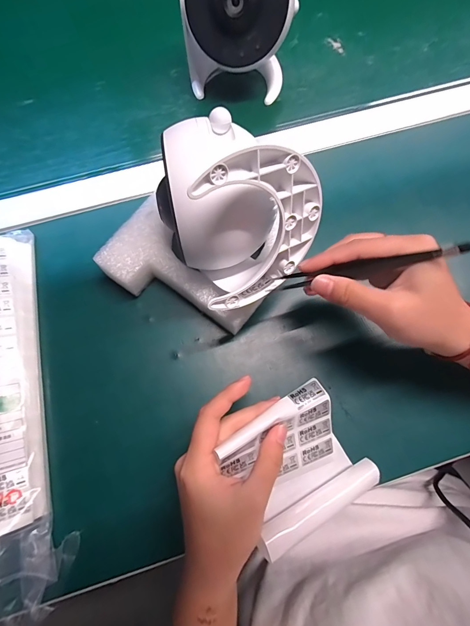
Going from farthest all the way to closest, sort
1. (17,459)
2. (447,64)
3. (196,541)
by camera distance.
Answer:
(447,64)
(17,459)
(196,541)

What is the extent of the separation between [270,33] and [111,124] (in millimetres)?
208

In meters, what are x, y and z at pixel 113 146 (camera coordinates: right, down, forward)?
(-0.145, -0.200, 0.383)

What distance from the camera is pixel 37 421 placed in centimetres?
28.5

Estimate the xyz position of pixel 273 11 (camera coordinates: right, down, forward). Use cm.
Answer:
(3.9, -30.7, 32.3)

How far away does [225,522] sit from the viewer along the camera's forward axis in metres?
0.21

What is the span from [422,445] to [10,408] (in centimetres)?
35.5

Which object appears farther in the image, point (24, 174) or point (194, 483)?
point (24, 174)

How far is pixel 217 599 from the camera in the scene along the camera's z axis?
218 mm

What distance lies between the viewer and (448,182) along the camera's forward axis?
0.36 metres

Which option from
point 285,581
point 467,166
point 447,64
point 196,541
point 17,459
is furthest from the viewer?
point 447,64

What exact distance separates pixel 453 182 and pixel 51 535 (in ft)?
1.73

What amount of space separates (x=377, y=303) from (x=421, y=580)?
188mm

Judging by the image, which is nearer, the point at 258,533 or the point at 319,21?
the point at 258,533

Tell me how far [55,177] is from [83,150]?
0.153ft

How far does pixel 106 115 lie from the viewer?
15.60 inches

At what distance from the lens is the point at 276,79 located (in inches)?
15.99

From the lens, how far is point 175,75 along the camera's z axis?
0.41 m

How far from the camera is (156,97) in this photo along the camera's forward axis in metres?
0.41

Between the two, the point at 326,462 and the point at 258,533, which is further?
the point at 326,462

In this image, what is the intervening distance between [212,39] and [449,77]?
0.991 feet

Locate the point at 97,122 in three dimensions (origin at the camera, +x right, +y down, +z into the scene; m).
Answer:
(-0.169, -0.234, 0.392)

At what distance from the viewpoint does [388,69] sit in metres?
0.41
